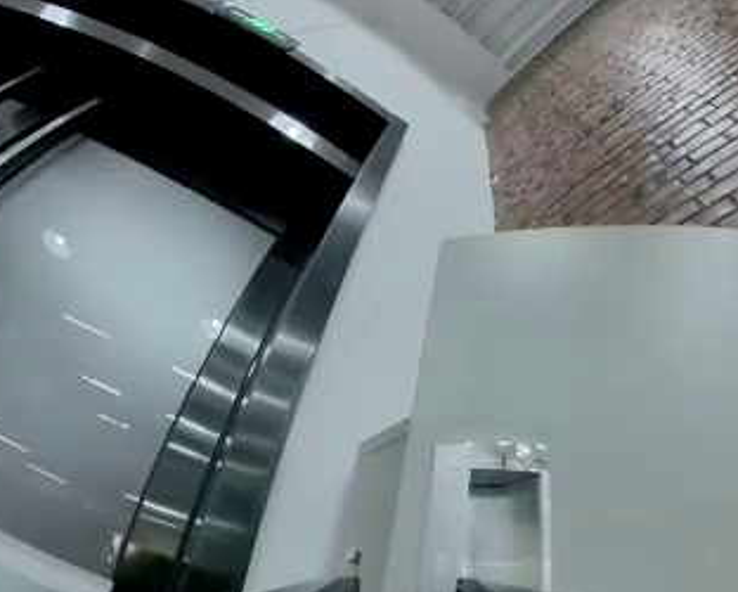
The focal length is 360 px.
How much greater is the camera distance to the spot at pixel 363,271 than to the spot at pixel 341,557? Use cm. 44.9 centimeters
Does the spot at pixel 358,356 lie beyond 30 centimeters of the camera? yes
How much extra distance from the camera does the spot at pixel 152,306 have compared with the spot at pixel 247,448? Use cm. 29.2 centimeters
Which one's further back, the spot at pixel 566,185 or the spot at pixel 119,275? the spot at pixel 566,185
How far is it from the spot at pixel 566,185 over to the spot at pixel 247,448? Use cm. 132.9 centimeters
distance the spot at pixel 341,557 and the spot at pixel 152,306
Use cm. 65.2 centimeters
